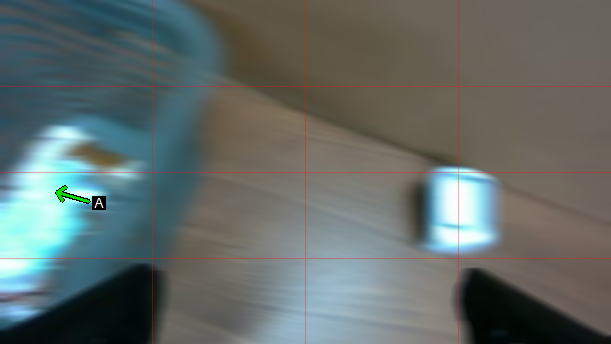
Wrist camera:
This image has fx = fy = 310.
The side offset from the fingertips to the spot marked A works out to 32 cm to the left.
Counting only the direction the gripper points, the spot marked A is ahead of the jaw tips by 28 cm.
